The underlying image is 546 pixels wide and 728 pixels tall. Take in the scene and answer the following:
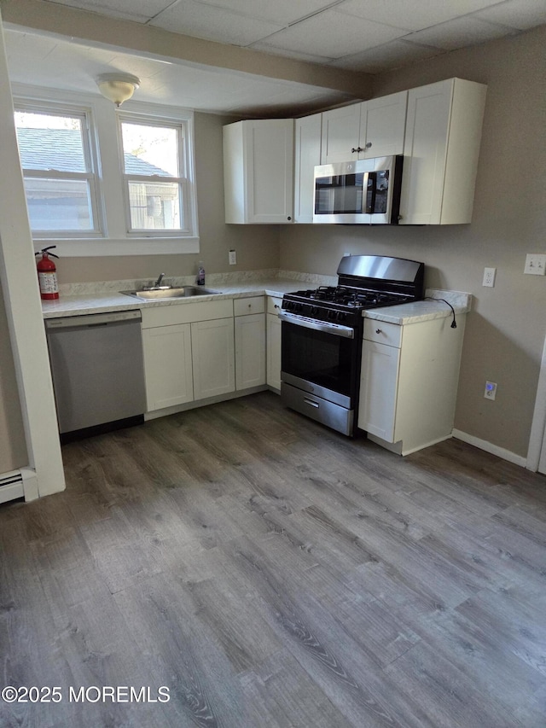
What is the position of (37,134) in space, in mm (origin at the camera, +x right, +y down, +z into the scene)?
(-1635, -1597, 3340)

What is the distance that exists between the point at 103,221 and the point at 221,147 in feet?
3.97

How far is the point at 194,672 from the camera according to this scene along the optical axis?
1585mm

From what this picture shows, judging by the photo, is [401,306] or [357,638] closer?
[357,638]

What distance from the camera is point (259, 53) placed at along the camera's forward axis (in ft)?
9.57

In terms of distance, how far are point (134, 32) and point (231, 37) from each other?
1.76 ft

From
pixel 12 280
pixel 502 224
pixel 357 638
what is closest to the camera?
pixel 357 638

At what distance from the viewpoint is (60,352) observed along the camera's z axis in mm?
2992

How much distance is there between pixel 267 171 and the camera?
386cm

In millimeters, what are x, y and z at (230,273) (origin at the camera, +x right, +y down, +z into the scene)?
(-384, -821, 4359)

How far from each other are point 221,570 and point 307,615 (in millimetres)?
430

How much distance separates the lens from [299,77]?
3.11 m

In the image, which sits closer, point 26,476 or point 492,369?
point 26,476

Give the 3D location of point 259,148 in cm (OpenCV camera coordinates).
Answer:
(-11, -172, 383)

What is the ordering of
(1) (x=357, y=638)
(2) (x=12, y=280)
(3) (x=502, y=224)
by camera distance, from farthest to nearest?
(3) (x=502, y=224), (2) (x=12, y=280), (1) (x=357, y=638)

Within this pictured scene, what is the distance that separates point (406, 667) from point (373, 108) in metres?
3.02

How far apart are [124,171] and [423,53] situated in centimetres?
223

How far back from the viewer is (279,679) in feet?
5.11

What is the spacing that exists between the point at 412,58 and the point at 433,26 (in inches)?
21.3

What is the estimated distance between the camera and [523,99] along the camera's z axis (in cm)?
261

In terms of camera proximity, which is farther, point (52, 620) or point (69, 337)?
point (69, 337)

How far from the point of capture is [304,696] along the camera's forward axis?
1.50m

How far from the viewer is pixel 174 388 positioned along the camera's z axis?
141 inches
